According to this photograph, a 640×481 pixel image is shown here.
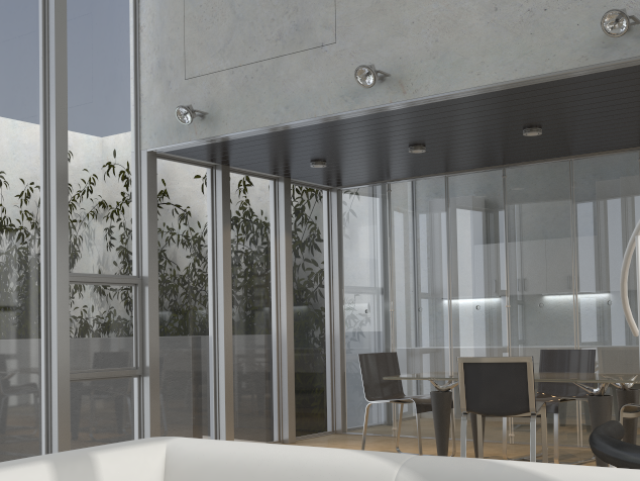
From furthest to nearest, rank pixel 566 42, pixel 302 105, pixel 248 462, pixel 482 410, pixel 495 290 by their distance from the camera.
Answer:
pixel 495 290, pixel 302 105, pixel 482 410, pixel 566 42, pixel 248 462

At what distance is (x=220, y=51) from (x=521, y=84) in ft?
8.65

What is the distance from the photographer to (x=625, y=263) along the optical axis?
351 cm

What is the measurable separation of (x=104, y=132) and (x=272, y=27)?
1687mm

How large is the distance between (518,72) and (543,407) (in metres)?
2.56

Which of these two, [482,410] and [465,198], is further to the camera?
[465,198]

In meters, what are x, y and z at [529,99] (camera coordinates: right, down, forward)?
(1.45, -0.97, 6.19)

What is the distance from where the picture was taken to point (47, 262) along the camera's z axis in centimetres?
696

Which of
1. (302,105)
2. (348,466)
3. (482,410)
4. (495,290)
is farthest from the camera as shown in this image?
(495,290)

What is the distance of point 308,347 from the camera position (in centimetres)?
949

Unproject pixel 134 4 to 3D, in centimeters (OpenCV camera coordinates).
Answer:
(-159, -202, 791)

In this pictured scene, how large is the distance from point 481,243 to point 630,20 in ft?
12.4

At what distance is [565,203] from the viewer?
27.3ft

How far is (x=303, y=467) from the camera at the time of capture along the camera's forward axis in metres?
3.06

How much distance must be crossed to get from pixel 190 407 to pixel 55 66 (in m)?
3.12

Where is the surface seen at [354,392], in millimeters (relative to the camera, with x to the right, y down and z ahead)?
(377, 1647, 9626)

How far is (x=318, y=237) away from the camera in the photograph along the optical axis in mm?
9773

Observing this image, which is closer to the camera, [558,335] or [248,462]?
[248,462]

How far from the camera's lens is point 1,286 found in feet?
21.8

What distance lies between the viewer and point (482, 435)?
683cm

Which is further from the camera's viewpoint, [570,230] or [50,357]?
[570,230]

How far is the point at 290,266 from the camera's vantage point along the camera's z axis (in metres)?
9.16

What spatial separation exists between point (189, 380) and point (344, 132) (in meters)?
2.67
